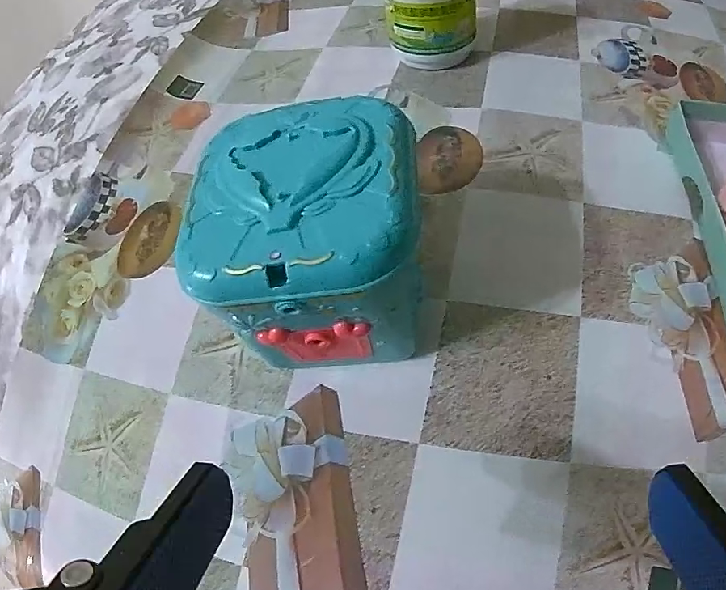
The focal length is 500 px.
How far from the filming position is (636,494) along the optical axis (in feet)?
0.528

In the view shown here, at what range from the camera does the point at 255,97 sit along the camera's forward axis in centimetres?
32.2

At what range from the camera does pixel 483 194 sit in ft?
0.807

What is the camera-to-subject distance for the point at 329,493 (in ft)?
0.616

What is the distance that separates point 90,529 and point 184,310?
123mm

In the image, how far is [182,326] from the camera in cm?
24.1

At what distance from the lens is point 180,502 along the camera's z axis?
0.295ft

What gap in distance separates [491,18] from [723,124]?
19.1 cm

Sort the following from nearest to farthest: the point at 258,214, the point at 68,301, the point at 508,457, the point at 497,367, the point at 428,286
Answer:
1. the point at 258,214
2. the point at 508,457
3. the point at 497,367
4. the point at 428,286
5. the point at 68,301

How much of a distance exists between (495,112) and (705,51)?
0.194 meters

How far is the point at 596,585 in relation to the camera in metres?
0.146

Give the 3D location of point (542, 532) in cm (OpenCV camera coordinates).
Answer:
(6.5, 8.9, 16.2)

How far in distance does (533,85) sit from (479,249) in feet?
0.438

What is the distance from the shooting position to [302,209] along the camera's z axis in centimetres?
14.8

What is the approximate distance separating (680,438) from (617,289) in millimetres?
75

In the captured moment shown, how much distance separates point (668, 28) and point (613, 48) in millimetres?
70

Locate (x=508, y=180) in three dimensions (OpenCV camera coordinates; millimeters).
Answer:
(75, -61, 248)

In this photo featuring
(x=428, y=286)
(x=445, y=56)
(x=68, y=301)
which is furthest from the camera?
(x=445, y=56)

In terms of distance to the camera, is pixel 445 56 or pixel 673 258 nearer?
pixel 673 258

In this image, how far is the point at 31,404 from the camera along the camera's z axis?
0.235 metres

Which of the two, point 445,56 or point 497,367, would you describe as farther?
point 445,56

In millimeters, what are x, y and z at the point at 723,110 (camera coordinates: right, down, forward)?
(199, -111, 214)
